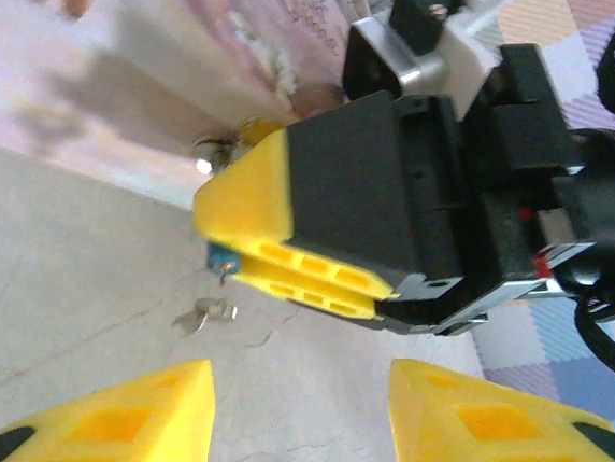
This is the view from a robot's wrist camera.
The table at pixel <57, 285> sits 14.9 cm from the camera.
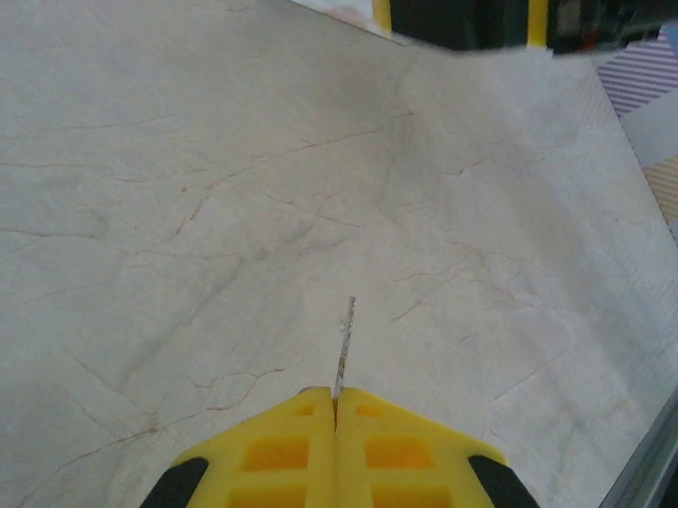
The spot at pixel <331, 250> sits 20.1 cm from the camera.
